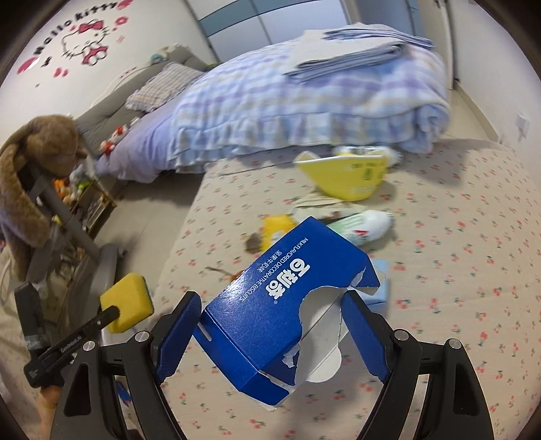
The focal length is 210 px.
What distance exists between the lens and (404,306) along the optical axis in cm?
19.1

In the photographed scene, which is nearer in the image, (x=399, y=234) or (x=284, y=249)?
(x=284, y=249)

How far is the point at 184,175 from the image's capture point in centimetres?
112.9

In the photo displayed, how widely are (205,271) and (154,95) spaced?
65.09 inches

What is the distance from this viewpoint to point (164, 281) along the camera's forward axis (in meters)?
0.32

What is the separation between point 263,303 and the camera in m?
0.11

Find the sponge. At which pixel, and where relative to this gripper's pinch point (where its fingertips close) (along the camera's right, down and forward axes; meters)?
(130, 303), offset (-0.184, 0.047, 0.085)

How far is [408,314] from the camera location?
185 millimetres

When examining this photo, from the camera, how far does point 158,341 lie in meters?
0.07

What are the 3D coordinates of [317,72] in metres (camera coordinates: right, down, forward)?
(0.073, -0.266, 0.251)

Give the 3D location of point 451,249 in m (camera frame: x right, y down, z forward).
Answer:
(0.233, 0.015, 0.196)

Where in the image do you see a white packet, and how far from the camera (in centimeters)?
(365,224), 22.5 centimeters

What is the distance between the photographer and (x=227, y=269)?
0.29 m

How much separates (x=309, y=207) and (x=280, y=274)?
168mm

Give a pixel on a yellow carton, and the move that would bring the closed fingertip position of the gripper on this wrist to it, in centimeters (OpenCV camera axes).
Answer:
(345, 173), offset (9.6, -12.3, 12.8)

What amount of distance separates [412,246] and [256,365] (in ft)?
0.77

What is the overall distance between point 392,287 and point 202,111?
51.1 cm

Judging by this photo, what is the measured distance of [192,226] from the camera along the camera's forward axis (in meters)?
0.37

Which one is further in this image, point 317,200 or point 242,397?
point 317,200

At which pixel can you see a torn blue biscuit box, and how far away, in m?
(280, 304), 0.106 m

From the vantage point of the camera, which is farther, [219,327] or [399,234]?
[399,234]
